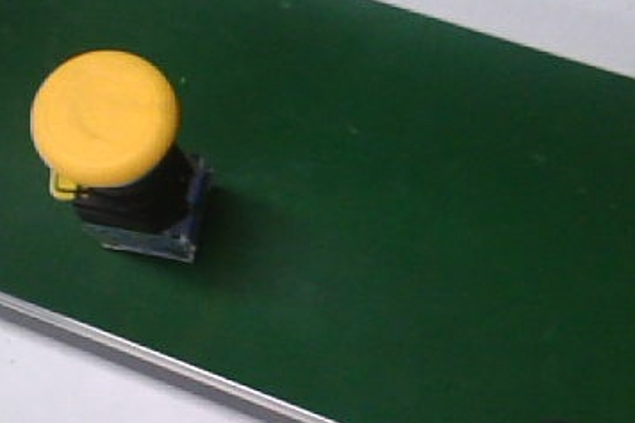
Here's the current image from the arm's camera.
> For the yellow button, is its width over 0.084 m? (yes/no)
No
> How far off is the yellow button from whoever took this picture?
Approximately 0.217 m.
